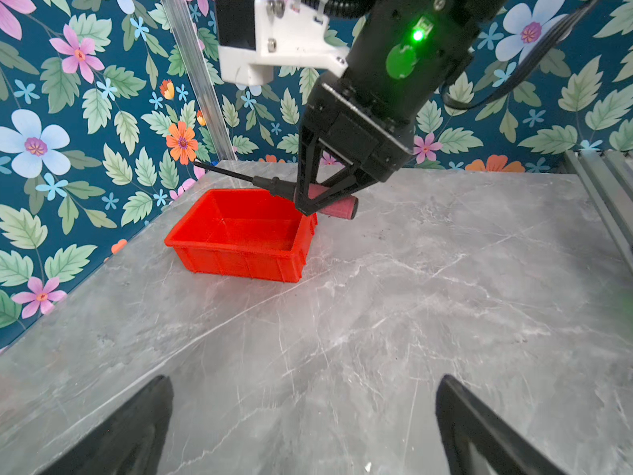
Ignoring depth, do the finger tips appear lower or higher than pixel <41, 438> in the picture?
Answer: Higher.
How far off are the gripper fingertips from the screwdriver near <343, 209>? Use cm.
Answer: 15.3 cm.
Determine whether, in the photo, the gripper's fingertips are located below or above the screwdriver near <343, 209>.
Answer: Below.
